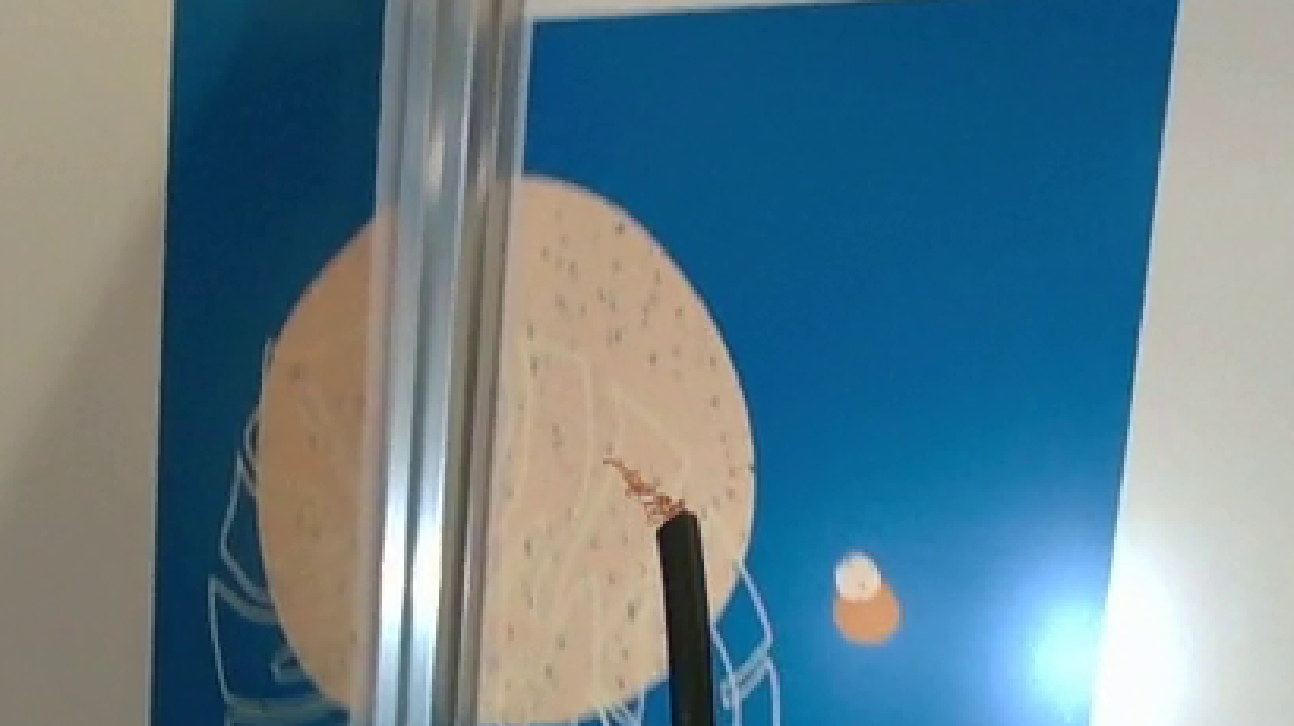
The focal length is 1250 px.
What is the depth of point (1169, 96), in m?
0.41
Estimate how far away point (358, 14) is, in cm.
47.4
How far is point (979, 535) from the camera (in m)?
0.44
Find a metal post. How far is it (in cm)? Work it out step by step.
Position in the image: (459, 26)
Opposite edges: (378, 426), (489, 431)
Span in the image = sqrt((489 - 378)^2 + (431 - 426)^2) = 111 px
True span ≈ 4.5 cm
Distance from the camera = focal length * true span / span in the image = 1250 * 4.5 / 111 = 50.7 cm
